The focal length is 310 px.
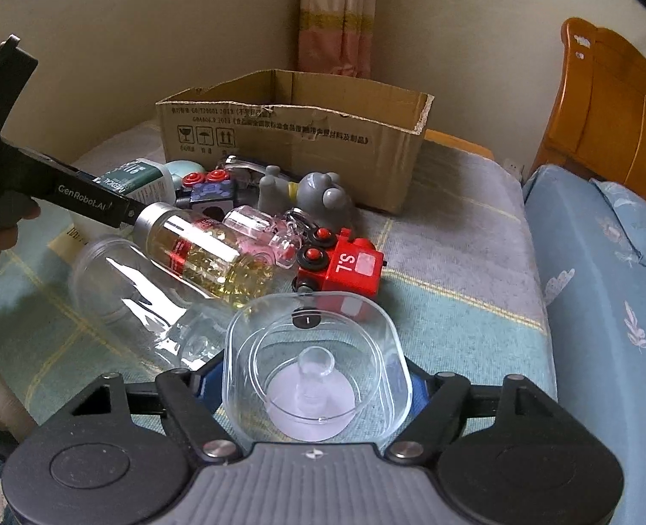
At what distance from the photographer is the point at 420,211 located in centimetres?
28.0

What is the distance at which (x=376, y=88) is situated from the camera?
1.327 ft

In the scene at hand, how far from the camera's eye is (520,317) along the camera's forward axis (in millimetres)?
196

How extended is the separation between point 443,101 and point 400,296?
1.159 meters

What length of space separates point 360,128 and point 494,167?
28.6 centimetres

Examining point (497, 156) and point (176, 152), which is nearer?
point (176, 152)

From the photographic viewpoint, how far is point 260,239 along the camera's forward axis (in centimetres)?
19.3

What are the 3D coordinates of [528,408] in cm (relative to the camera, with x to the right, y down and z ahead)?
(6.0, 4.0, 7.0)

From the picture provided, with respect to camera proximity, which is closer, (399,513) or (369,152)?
(399,513)

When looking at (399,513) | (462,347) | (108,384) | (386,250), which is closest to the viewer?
(399,513)

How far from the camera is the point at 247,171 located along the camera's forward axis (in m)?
0.247

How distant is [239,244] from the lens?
175 mm

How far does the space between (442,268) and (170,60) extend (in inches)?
24.57

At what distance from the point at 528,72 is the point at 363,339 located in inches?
49.88

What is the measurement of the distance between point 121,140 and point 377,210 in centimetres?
38.0

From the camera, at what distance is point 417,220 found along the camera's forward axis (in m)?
0.267

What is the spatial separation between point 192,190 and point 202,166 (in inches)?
2.99

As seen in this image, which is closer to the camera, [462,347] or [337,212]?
[462,347]

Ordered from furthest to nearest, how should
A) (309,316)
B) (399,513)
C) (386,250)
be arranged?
1. (386,250)
2. (309,316)
3. (399,513)

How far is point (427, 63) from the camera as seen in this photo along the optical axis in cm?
99.1

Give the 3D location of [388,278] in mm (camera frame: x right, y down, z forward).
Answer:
(45, 11, 213)

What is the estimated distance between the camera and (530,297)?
0.213 meters

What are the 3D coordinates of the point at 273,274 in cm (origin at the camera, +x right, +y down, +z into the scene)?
(-2.9, 0.7, 18.7)
